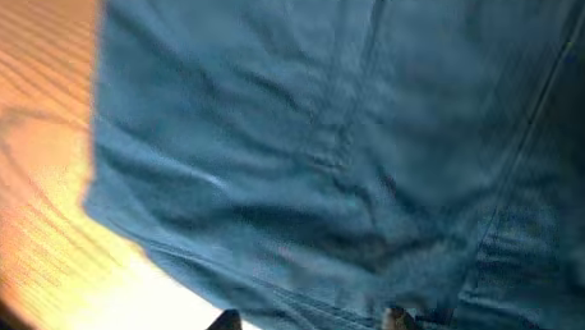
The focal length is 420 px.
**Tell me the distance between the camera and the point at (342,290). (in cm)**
20.0 cm

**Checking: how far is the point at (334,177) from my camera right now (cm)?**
19.2 cm

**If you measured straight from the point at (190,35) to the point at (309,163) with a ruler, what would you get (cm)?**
8.8 cm

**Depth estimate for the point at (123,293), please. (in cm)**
27.4 cm

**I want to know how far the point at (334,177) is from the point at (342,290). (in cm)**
5.7 cm

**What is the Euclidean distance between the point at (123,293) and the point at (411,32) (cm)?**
23.7 cm

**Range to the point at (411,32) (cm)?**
16.6 cm

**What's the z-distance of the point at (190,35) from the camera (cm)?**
21.3 cm

